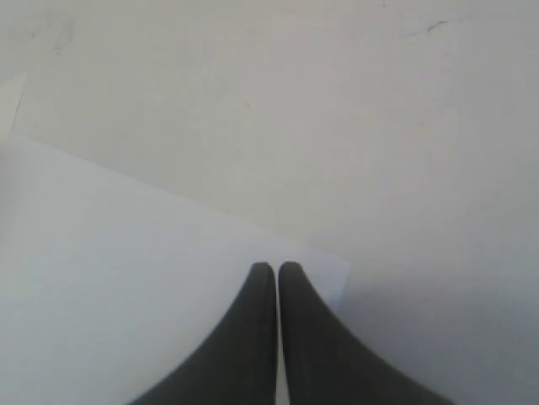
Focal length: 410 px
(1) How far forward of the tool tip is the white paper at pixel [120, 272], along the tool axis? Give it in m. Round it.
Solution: 0.04 m.
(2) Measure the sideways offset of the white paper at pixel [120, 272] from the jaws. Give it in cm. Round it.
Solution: 6 cm left.
